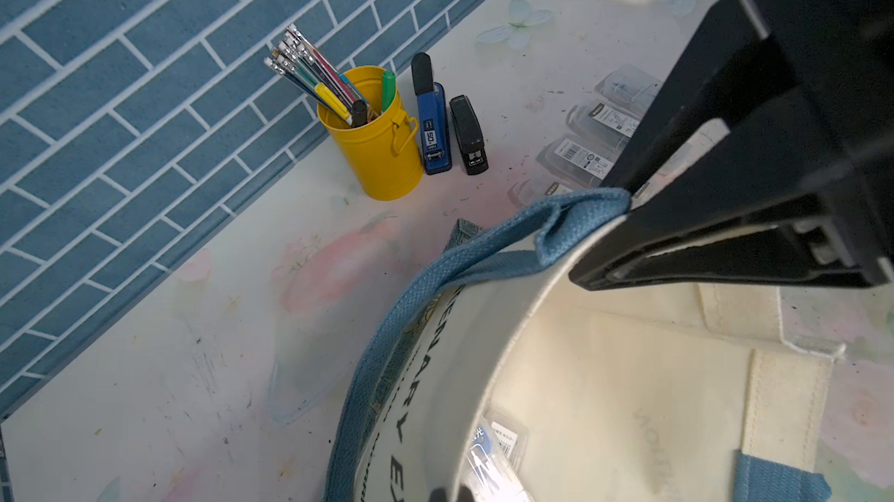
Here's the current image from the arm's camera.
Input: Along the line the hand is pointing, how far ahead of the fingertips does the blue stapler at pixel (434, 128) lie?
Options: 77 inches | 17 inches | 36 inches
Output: 17 inches
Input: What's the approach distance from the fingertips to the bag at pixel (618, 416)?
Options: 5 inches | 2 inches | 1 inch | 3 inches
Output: 5 inches
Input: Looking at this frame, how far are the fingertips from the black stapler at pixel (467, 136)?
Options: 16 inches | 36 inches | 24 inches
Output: 16 inches
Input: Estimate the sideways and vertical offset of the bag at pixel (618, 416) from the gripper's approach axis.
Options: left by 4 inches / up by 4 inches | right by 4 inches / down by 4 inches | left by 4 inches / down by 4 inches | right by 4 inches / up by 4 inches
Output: right by 4 inches / down by 4 inches
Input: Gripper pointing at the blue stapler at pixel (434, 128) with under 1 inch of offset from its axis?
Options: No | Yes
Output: No
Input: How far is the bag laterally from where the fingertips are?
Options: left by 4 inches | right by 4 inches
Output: right by 4 inches
